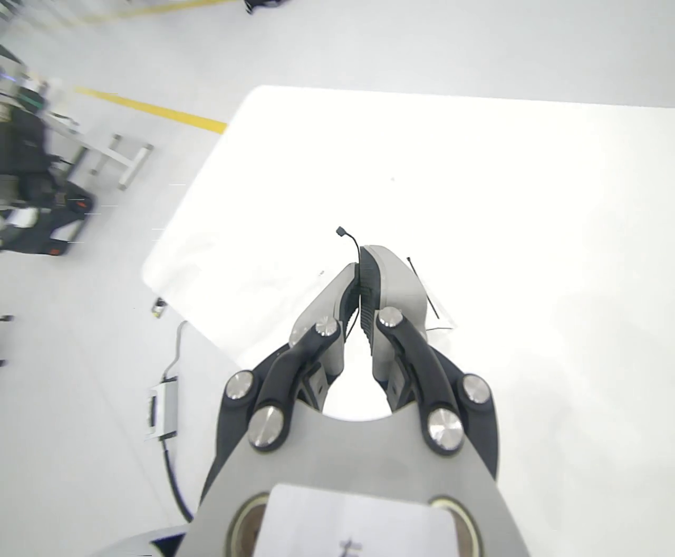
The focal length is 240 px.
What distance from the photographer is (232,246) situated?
1.656 ft

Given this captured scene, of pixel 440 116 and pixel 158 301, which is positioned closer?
pixel 440 116

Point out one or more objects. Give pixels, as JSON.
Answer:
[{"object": "zip tie", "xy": [428, 298]}]

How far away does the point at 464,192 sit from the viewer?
36.2 cm

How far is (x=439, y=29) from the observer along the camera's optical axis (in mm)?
1429

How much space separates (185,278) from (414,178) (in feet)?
1.75

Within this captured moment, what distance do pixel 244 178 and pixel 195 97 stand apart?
2.40 meters

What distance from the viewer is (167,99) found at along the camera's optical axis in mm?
2325

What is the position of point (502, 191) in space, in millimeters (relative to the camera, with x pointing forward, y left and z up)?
(342, -212, 101)

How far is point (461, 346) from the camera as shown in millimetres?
308

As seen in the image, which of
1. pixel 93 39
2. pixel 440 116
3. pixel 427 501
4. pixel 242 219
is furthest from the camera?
pixel 93 39

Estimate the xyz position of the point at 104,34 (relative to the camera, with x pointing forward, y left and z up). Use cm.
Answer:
(345.2, 378.8, 338.3)

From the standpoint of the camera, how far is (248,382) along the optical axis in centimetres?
7.1

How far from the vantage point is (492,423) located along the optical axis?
64 mm

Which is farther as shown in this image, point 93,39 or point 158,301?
point 93,39

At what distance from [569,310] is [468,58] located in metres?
1.57

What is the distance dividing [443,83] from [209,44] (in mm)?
2500

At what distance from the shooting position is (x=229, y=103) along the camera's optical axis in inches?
76.72
